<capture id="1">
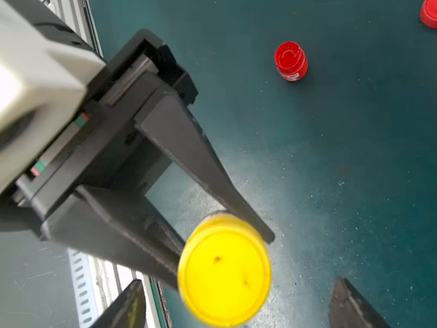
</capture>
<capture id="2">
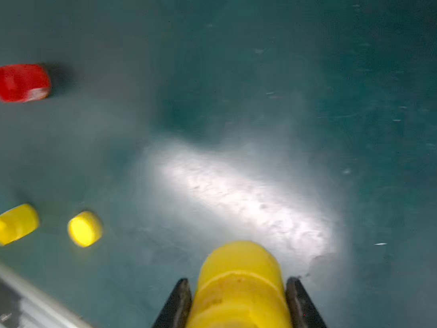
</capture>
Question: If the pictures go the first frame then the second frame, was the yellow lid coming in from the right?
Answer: yes

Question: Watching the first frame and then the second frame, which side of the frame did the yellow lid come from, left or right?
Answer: right

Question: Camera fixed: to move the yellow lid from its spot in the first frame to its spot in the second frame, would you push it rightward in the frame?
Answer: no

